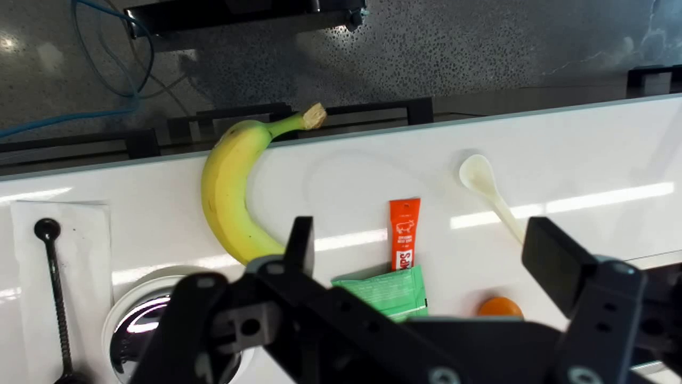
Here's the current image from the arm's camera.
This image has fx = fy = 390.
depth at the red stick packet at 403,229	42.9 cm
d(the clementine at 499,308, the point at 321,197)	24.8 cm
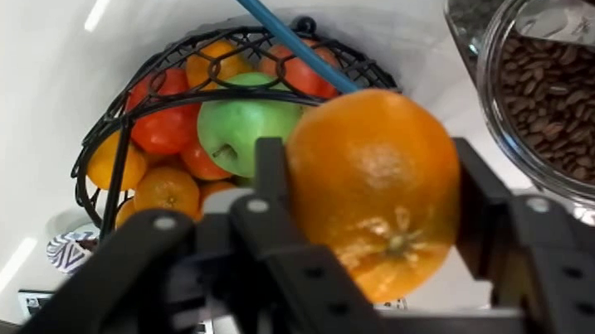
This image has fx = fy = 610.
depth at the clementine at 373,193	14.6 cm
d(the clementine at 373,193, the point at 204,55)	31.1 cm
